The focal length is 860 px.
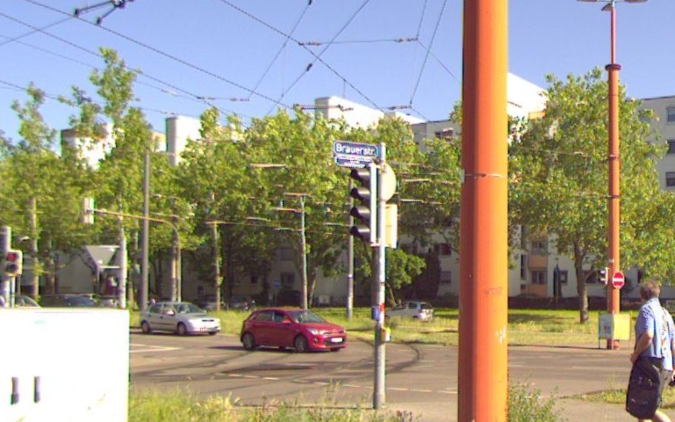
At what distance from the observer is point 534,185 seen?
2073 inches

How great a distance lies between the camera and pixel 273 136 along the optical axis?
5679 centimetres

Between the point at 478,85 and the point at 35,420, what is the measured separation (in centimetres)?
444

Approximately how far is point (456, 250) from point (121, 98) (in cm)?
4497

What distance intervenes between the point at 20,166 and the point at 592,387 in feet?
162

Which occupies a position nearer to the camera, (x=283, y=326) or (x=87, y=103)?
(x=283, y=326)

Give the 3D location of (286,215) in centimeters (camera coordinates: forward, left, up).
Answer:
(6971, 364, -45)

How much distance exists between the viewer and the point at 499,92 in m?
7.63

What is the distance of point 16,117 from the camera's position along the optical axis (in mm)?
55612

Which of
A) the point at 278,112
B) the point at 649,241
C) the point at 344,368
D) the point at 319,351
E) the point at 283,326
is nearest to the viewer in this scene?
the point at 344,368

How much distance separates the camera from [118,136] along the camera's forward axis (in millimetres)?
48435

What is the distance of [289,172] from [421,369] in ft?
128

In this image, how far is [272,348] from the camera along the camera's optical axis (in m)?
28.4

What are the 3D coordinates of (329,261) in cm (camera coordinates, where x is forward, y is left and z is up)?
(7843, 48, -430)

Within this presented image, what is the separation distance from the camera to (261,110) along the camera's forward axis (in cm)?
6647

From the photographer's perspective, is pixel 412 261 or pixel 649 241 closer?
pixel 649 241

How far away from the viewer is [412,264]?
7655 cm

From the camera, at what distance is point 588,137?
172 ft

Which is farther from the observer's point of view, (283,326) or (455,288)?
(283,326)

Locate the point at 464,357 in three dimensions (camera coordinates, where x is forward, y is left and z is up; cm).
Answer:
(747, -110, -123)

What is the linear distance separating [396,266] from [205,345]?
45074mm

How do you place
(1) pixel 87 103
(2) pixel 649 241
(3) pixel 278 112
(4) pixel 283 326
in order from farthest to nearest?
(3) pixel 278 112 > (2) pixel 649 241 > (1) pixel 87 103 > (4) pixel 283 326

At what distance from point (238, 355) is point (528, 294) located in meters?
53.8
